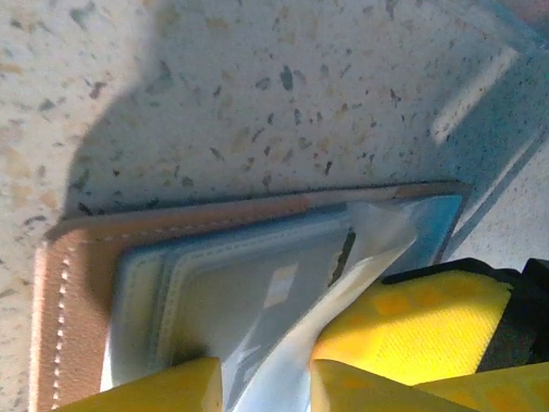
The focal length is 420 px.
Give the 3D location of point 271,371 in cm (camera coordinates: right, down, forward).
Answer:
(-0.1, 4.6, 11.7)

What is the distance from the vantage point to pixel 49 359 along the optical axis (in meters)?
0.073

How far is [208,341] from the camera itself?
0.299ft

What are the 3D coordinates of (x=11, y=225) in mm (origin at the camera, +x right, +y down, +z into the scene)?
(-38, 3, 60)

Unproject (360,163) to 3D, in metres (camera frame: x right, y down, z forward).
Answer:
(0.023, -0.011, 0.115)

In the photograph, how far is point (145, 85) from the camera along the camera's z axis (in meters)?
0.065

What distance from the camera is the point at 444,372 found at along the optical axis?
0.135 meters

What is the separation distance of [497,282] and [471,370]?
0.098 ft

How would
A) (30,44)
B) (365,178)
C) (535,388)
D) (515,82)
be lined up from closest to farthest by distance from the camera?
(30,44)
(535,388)
(365,178)
(515,82)

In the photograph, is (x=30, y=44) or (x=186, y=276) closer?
(x=30, y=44)

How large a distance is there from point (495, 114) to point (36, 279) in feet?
0.530

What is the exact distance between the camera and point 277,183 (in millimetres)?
96

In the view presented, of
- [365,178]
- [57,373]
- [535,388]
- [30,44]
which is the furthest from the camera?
[365,178]

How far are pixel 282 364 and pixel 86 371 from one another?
58 mm

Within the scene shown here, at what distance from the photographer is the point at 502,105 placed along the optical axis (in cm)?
16.3

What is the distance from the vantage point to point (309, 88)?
0.089m

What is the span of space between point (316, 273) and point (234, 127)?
0.049 meters

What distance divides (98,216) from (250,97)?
3.5 cm

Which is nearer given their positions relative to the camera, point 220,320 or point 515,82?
point 220,320

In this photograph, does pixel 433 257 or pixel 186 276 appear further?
pixel 433 257

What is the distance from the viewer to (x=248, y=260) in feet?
0.294

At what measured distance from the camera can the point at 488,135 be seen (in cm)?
16.7
